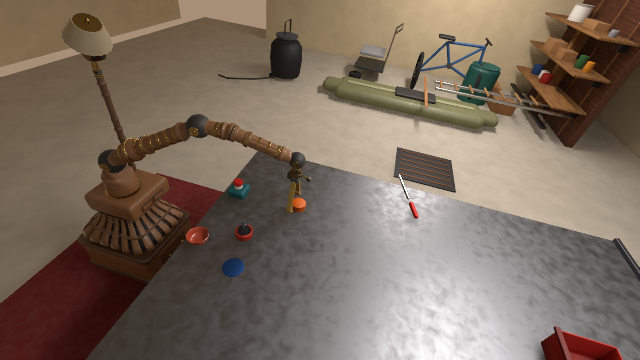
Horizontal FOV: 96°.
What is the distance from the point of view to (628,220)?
11.511 ft

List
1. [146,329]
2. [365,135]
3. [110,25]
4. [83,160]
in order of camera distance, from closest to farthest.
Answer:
[146,329], [83,160], [365,135], [110,25]

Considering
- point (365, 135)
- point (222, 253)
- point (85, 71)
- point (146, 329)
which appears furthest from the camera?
point (85, 71)

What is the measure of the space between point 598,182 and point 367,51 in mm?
4283

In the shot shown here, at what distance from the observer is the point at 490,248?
175.5 centimetres

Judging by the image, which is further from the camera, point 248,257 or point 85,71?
point 85,71

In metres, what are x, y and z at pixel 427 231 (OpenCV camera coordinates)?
(0.663, 0.318, 1.801)

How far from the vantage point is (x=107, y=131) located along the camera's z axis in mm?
3626

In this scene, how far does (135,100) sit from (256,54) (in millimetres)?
3024

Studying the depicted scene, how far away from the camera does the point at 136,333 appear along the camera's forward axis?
117.5 cm

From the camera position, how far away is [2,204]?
2.60m

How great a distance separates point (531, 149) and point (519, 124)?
90.4 cm

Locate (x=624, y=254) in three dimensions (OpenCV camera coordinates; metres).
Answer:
(1.909, 0.467, 1.829)

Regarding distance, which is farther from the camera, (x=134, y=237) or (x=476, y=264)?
(x=134, y=237)

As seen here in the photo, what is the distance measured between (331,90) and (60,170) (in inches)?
154.89

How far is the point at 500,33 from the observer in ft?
19.97

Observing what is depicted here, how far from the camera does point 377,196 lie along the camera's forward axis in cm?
199.6

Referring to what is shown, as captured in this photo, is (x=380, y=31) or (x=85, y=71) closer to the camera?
(x=85, y=71)

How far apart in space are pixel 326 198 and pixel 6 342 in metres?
2.17

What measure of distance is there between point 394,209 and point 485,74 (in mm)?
4783

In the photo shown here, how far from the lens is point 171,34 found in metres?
6.85

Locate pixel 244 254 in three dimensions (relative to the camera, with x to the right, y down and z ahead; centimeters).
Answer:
(-39.3, 38.8, 151.8)

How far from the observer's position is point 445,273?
157.8 centimetres
